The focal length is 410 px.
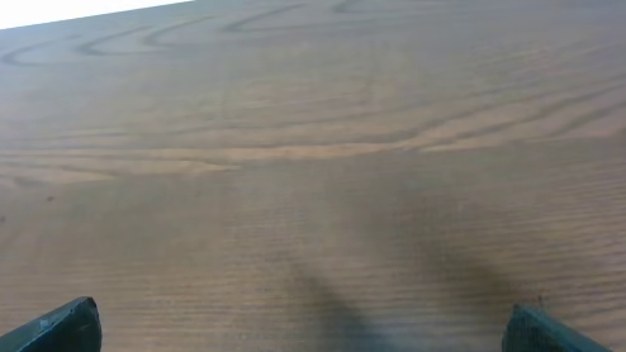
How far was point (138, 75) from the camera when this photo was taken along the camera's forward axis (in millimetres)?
452

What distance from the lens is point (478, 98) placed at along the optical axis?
34.6 centimetres

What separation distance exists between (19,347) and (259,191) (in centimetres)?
23.8

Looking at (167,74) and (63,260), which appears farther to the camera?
(167,74)

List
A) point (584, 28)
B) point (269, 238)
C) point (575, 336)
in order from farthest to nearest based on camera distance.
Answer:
point (584, 28) > point (269, 238) > point (575, 336)

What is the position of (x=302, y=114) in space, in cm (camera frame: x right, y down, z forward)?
(-1.0, -5.4, 36.3)

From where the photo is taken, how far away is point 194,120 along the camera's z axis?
37.9cm

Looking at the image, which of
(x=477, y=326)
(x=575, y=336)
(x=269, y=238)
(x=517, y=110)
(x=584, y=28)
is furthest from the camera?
(x=584, y=28)

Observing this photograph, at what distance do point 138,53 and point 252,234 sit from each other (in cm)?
32.7

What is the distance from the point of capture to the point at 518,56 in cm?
37.8

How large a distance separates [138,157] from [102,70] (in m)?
0.187

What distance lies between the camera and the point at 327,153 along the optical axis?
32.4cm

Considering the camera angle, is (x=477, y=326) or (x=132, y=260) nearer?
(x=477, y=326)

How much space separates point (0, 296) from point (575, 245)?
14.61 inches

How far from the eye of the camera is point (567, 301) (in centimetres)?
22.1

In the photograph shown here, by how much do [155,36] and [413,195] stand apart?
402mm

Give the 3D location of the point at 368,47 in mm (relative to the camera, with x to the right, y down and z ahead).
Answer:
(56, -131, 425)

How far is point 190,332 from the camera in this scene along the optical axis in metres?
0.237

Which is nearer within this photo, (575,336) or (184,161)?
(575,336)

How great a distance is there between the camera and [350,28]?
1.499 feet

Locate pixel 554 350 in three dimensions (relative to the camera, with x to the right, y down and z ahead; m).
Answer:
(0.046, 0.033, 0.078)

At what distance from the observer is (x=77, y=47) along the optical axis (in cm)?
52.4
